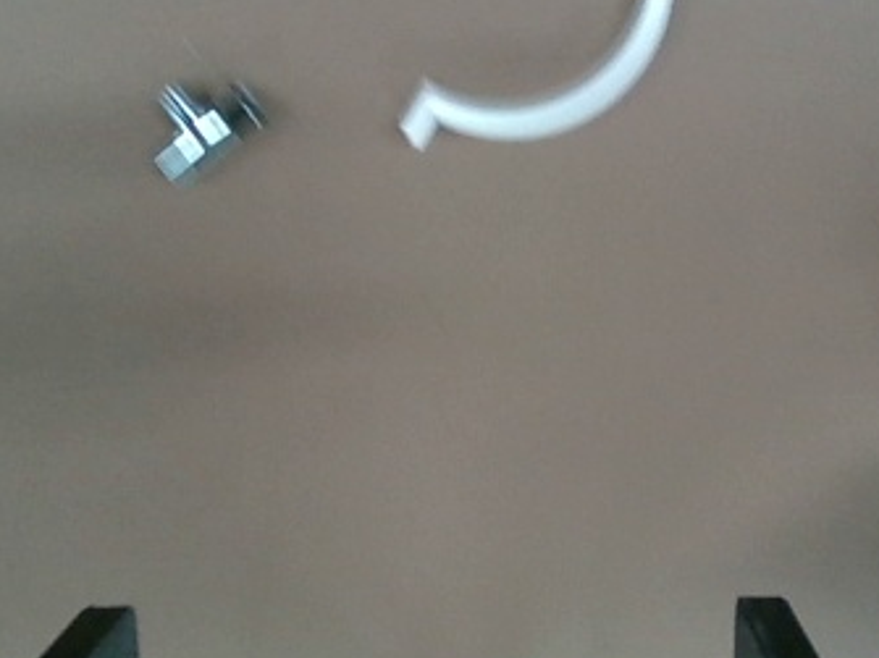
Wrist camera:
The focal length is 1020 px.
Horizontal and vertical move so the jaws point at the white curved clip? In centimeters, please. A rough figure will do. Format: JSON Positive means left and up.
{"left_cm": -3, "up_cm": 10}
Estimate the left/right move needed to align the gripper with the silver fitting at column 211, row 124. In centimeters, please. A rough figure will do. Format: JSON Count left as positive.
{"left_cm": 14}
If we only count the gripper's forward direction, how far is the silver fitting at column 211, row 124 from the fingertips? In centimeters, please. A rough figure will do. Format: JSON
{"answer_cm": 35}
